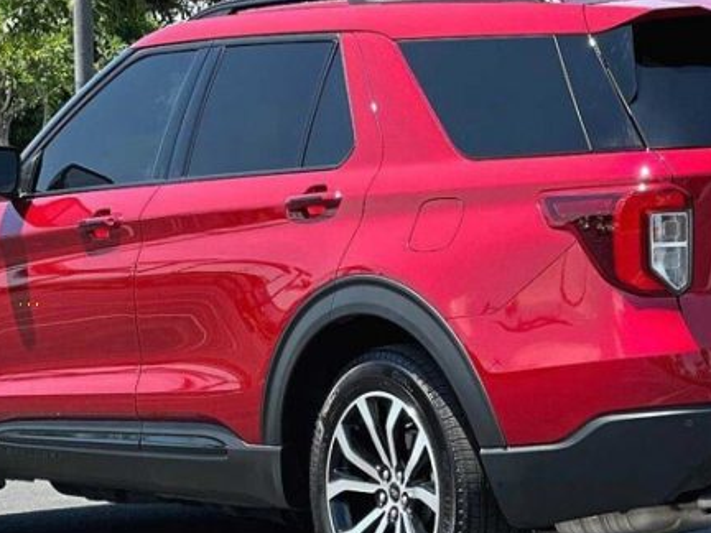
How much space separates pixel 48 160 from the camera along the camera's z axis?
8.99 metres

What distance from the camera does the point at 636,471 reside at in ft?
21.8

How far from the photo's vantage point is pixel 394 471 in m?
7.29

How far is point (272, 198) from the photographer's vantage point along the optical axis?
7.68 m

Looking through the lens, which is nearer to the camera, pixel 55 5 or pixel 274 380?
pixel 274 380

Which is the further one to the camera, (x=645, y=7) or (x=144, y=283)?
(x=144, y=283)

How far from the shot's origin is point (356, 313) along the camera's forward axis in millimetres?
7266

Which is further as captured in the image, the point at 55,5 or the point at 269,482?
the point at 55,5

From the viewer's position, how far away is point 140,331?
8.25 m

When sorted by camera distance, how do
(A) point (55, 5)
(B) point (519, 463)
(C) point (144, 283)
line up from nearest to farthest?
(B) point (519, 463) < (C) point (144, 283) < (A) point (55, 5)

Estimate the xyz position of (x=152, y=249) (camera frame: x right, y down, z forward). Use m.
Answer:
(-0.68, -0.06, 8.20)

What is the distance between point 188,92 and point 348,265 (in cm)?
130

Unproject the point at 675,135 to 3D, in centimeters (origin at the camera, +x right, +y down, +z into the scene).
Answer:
(90, -37, 680)

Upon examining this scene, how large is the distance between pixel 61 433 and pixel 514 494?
7.88ft

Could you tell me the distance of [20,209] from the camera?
8.96 metres

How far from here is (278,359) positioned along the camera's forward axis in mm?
7600

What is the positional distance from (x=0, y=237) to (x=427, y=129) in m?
2.33

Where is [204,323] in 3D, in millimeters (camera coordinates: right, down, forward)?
(-491, 186, 7940)

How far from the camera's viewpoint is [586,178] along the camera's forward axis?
675 centimetres

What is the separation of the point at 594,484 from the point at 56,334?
2.67 meters

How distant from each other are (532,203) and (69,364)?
2.44 m

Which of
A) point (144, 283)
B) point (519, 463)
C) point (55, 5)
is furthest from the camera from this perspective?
point (55, 5)

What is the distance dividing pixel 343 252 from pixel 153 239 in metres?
1.06
